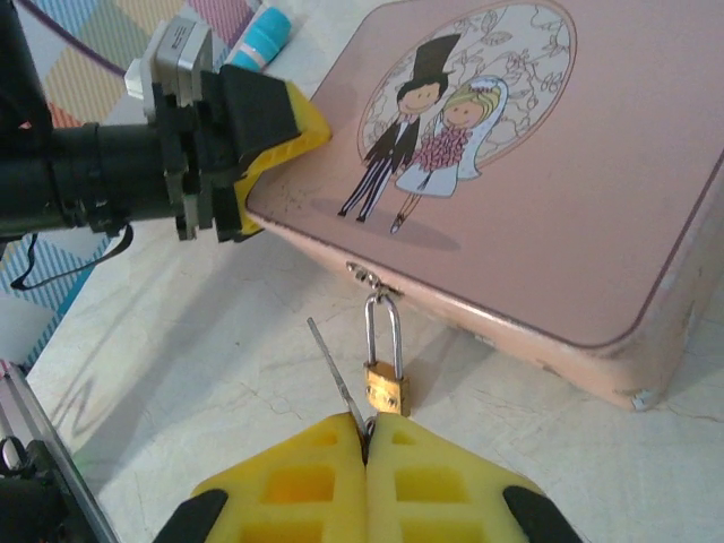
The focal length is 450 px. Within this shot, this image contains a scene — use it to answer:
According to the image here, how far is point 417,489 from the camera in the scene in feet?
0.24

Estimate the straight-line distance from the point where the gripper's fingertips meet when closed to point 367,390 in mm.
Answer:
185

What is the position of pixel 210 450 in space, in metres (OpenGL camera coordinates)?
(-0.110, -0.134, -0.333)

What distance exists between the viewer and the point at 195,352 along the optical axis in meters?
0.40

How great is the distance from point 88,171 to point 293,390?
0.611 ft

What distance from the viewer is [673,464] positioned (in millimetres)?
180

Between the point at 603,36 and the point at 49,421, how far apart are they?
61.6cm

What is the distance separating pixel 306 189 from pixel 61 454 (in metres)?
0.41

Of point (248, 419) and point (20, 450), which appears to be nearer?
point (248, 419)

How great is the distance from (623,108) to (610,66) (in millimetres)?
24

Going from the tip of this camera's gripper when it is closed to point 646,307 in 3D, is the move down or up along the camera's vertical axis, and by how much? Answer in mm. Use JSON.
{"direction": "up", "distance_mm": 25}

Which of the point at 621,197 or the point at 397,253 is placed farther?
the point at 397,253

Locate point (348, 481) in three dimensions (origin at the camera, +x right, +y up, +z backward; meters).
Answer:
(-0.001, -0.031, -0.066)

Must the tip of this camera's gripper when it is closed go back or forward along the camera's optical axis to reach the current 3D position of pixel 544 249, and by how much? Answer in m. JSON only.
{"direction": "forward", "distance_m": 0.069}

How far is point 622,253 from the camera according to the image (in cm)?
14.6

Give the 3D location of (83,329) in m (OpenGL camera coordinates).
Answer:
(-0.345, -0.071, -0.556)

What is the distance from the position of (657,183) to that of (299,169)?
7.22 inches

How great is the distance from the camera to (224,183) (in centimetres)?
23.9

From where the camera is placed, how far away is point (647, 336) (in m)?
0.13

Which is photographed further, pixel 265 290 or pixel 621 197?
pixel 265 290

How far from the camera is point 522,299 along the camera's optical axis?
0.16m

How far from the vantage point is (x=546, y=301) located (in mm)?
152

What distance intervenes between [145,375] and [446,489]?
1.394 ft

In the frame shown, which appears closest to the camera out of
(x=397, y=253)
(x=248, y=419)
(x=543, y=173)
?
(x=543, y=173)

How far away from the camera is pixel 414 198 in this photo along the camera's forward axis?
0.686 feet

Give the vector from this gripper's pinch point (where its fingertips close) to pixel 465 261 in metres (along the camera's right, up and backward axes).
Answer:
(0.042, 0.040, -0.085)

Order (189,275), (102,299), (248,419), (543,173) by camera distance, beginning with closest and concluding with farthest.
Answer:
(543,173) < (248,419) < (189,275) < (102,299)
